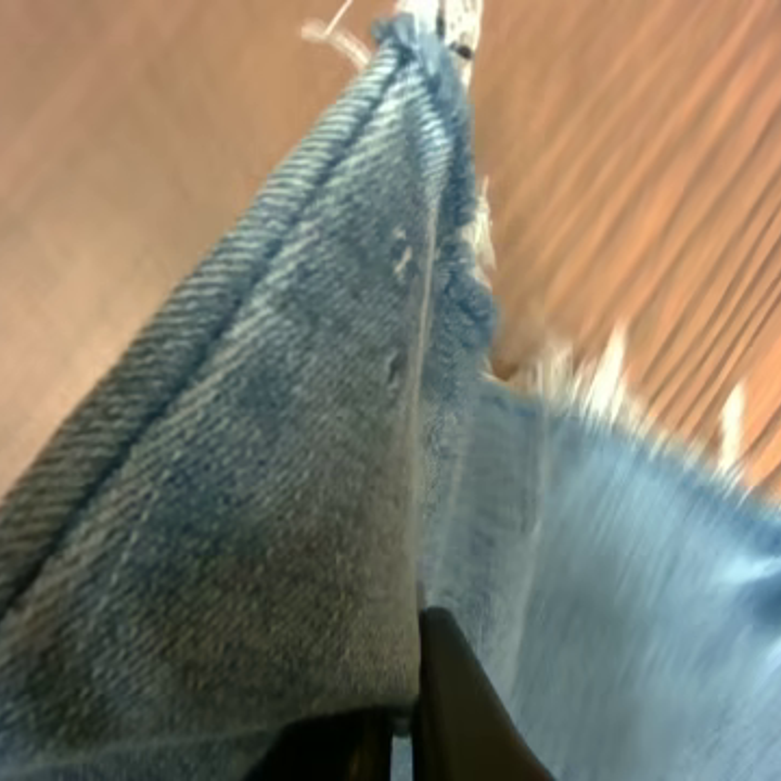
quick check: the jeans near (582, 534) left or right of the tool tip
Tell me briefly.
Right, that's it.

Suppose you drive the end effector forward by 160mm. Would you still come up short of the jeans?
no

